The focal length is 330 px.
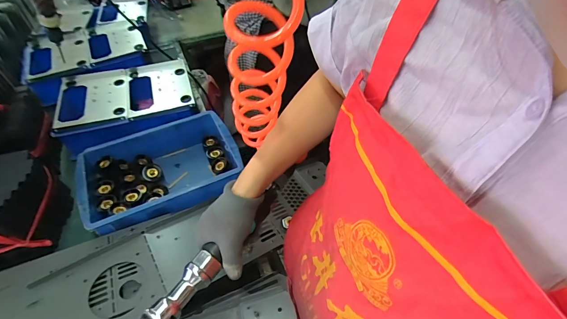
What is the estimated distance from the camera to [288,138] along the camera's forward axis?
1.481 ft

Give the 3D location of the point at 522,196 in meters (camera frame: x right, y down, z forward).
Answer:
(0.143, 0.022, 0.193)

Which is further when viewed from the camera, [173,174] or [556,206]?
[173,174]

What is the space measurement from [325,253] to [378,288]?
0.244ft

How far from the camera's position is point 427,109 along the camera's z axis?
23.8 centimetres

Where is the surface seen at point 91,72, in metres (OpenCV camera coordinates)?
(-0.511, -0.231, 0.887)

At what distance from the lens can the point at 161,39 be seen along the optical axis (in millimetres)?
1191

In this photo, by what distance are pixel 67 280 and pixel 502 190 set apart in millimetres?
615

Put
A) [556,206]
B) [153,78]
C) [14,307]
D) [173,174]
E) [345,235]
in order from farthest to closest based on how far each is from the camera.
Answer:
[153,78], [173,174], [14,307], [345,235], [556,206]

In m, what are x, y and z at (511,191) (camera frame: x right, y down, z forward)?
(0.139, 0.019, 0.197)

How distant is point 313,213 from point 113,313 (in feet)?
1.178

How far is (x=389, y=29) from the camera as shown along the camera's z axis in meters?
0.247

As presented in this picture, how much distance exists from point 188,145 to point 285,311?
1.560ft

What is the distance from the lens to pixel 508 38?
0.190 meters

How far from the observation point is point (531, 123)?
0.177 m

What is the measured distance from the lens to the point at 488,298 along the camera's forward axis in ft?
0.650

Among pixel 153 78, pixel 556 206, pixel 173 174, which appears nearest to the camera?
pixel 556 206

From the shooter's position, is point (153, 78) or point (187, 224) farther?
point (153, 78)

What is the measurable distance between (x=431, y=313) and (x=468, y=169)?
4.02 inches

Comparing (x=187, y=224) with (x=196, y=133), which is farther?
(x=196, y=133)

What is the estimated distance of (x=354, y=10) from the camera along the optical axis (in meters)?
0.298

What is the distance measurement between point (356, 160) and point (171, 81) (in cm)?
70.9

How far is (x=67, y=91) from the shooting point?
843 millimetres
